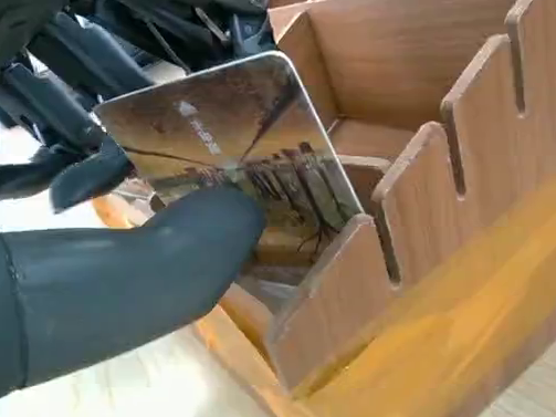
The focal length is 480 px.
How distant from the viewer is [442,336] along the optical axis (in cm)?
12.5

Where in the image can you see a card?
[241,145]

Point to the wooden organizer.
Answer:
(485,201)

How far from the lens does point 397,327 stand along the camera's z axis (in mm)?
114

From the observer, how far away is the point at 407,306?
0.114 meters

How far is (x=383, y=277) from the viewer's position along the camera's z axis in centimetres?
10.6

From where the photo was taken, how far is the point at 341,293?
0.331 ft

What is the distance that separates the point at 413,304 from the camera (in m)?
0.115
